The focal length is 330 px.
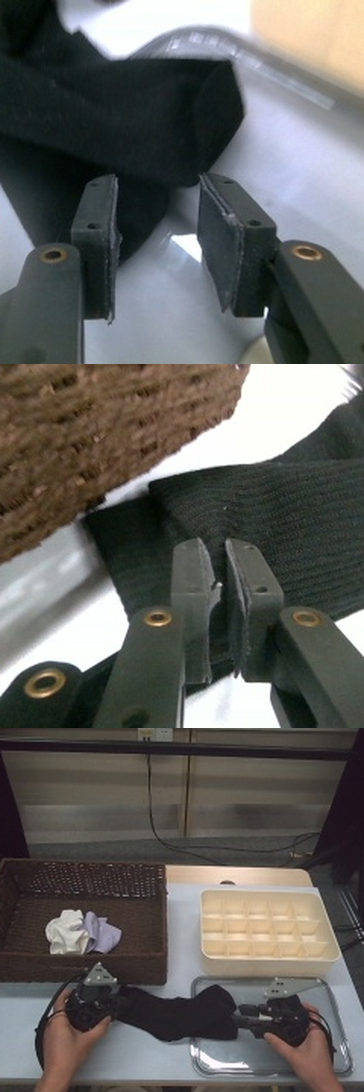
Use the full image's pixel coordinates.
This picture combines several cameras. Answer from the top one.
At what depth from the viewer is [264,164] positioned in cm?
13.8

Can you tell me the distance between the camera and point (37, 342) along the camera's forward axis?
1.75 inches

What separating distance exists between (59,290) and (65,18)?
205 mm

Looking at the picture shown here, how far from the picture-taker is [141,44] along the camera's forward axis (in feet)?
0.604

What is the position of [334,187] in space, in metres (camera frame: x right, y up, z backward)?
(0.055, -0.002, -0.131)

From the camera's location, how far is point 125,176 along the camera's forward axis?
0.120 metres

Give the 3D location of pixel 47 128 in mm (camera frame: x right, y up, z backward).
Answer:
(-55, 22, -128)

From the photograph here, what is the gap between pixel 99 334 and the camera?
0.355 feet

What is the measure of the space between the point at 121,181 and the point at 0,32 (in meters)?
0.129

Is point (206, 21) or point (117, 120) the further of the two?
point (206, 21)

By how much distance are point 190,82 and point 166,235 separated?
0.245 feet

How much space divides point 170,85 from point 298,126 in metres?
0.057

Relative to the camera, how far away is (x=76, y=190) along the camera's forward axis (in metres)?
0.122

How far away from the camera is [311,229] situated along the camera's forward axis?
12.3 cm

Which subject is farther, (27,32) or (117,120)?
(27,32)

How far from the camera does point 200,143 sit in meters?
0.127

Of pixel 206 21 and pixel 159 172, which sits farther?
pixel 206 21
